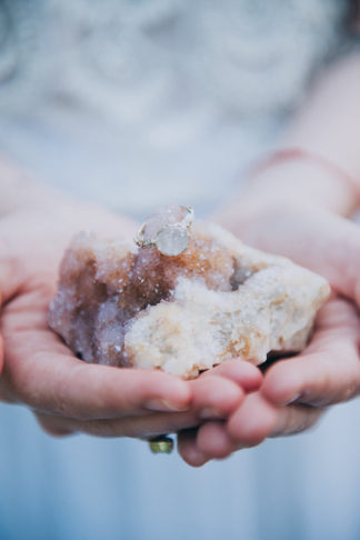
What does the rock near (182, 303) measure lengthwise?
About 3.9 inches
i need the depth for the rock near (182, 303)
About 10.9 inches
